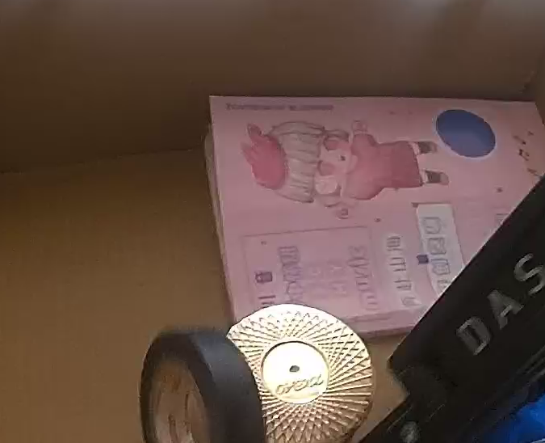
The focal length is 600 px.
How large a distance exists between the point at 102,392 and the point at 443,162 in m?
0.187

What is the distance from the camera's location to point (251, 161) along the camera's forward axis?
0.278 metres

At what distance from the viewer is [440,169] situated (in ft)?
0.948

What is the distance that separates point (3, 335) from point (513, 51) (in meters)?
0.283

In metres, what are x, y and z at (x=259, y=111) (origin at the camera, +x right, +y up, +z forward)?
(-0.007, 0.053, 0.291)

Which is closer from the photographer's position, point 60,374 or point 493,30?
point 60,374

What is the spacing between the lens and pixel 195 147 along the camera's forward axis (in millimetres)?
308

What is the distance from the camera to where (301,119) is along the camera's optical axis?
0.292 m

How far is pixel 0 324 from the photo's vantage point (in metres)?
0.232

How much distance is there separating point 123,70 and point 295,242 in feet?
0.377

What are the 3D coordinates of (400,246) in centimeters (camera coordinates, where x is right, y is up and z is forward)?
(5.5, -1.0, 26.5)

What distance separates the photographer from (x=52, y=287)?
246 mm

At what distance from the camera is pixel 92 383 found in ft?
0.711

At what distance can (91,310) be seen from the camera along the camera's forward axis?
0.782 feet

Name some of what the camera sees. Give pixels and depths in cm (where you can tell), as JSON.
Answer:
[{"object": "open cardboard box", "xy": [220, 41], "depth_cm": 27.7}, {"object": "gold disc", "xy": [312, 389]}]

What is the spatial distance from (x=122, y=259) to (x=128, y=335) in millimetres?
38
